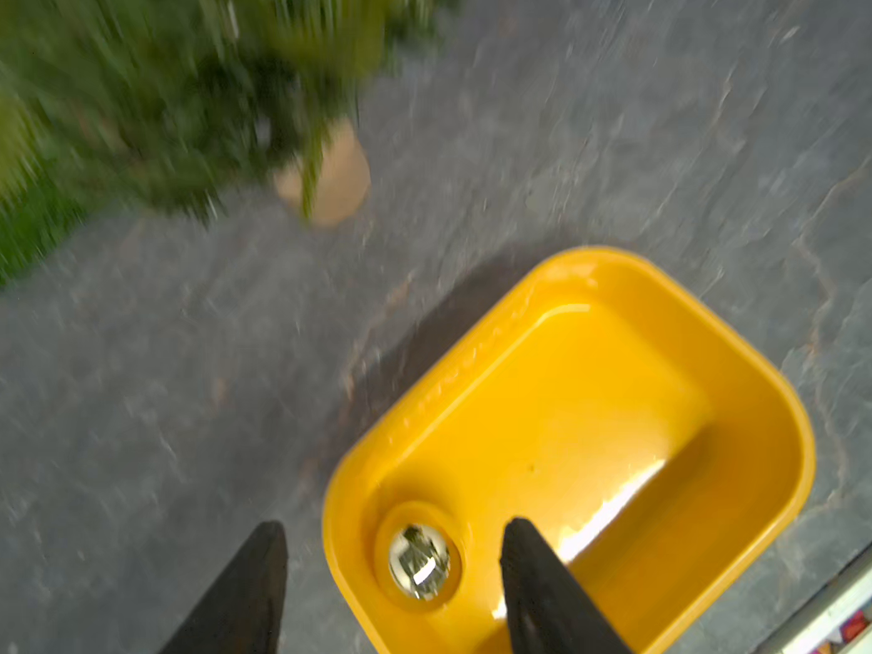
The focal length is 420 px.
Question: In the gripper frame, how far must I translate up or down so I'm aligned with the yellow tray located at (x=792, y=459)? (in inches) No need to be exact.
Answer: 3 down

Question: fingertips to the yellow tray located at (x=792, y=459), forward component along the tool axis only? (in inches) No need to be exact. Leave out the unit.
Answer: 4

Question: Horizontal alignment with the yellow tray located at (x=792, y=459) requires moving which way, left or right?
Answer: right

